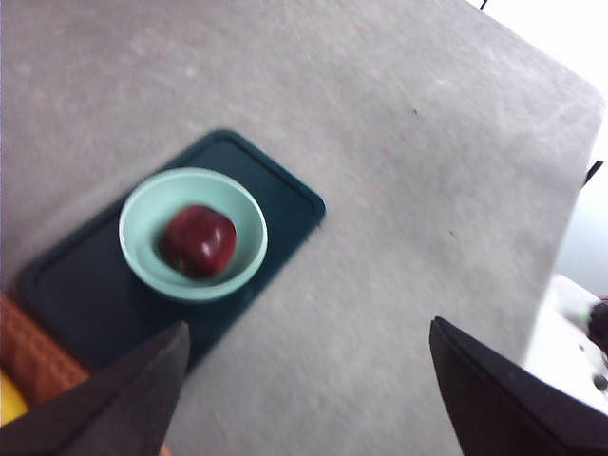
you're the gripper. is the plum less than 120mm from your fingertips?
nope
